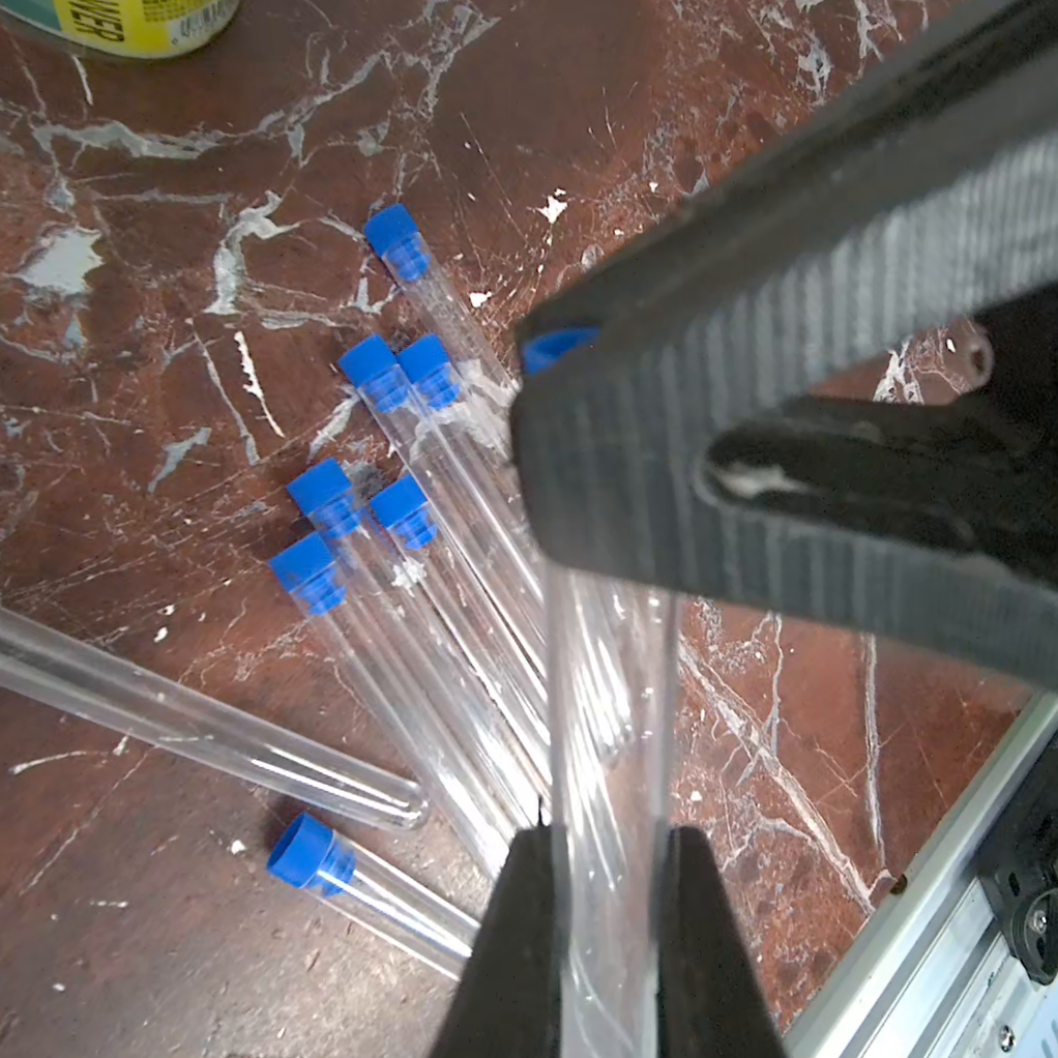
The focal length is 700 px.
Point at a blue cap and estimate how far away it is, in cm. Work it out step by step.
Location: (309, 856)
Edges: (282, 838), (350, 880)
Size in pixels = √((350 - 282)² + (880 - 838)²) = 80 px
Physical size ≈ 2.2 cm
Distance from the camera = focal length · physical size / size in pixels = 700 · 2.2 / 80 = 19.3 cm
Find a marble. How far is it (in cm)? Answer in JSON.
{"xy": [5, 283], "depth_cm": 18.5}
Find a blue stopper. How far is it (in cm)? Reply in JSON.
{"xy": [399, 507], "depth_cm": 21.5}
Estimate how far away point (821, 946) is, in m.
0.286
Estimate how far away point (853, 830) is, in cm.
30.4
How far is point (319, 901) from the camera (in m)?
0.200
